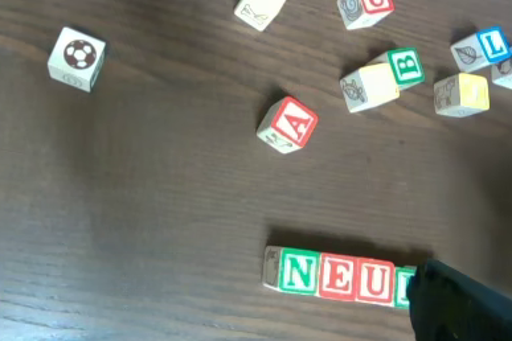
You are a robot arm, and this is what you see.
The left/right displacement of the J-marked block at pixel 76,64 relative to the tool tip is 81 mm to the left.
